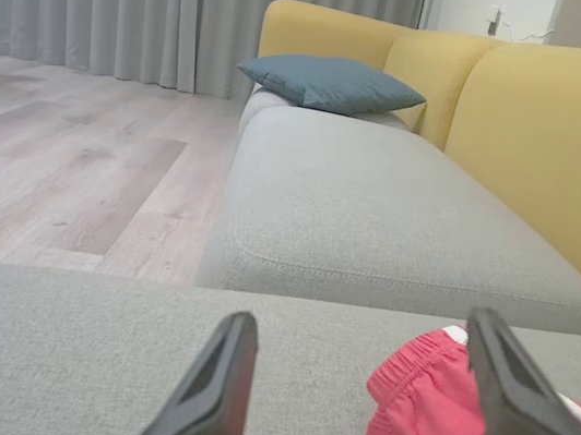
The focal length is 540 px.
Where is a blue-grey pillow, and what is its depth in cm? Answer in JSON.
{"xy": [341, 86], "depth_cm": 166.3}
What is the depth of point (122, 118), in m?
2.489
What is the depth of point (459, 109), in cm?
160.9
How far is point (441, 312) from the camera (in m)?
0.672
